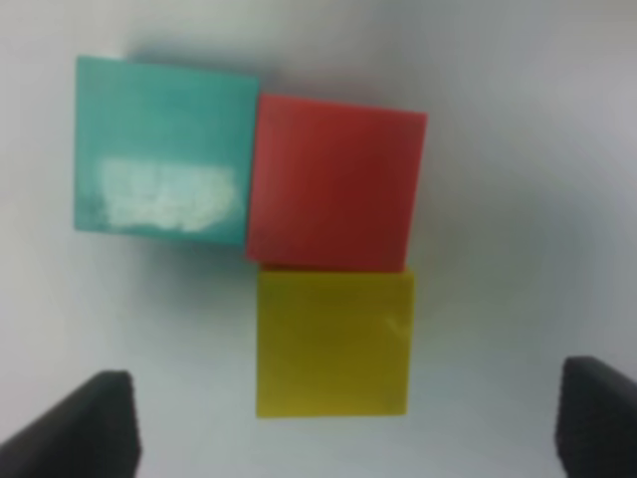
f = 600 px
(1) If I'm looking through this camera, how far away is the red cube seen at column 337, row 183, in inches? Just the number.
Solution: 5.8
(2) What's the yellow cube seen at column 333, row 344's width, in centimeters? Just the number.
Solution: 4.0
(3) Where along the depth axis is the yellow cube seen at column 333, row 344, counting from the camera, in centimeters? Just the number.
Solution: 15.6
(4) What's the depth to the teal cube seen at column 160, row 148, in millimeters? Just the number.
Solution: 143
